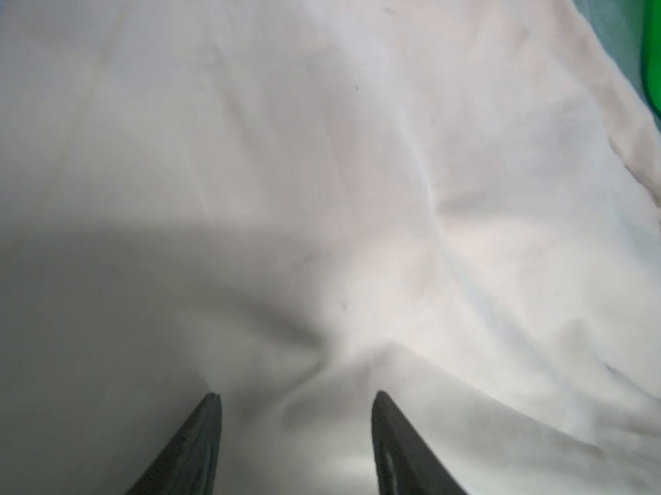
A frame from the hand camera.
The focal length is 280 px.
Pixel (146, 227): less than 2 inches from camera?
No

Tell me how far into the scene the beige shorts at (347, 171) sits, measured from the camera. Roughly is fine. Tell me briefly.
Close to 5 inches.

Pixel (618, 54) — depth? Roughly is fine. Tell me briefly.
Roughly 10 inches.

